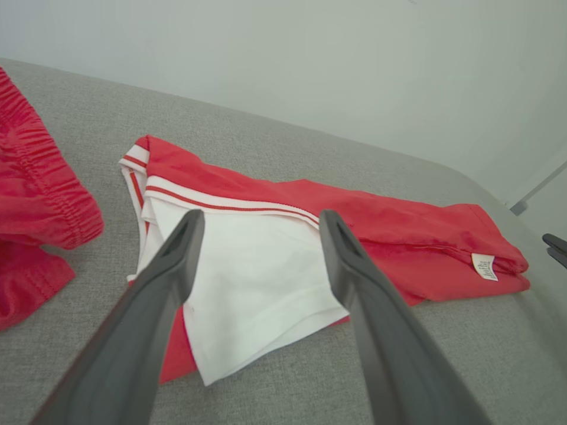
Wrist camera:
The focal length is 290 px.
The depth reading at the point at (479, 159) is 841 millimeters.
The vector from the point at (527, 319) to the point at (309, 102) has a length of 458 millimeters.
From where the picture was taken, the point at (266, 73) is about 500 millimeters away.
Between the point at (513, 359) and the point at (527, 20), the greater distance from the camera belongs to the point at (527, 20).
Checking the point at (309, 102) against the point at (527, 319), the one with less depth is the point at (527, 319).
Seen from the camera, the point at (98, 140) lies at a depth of 214 millimeters.
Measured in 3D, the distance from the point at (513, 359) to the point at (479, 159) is 737 millimeters.
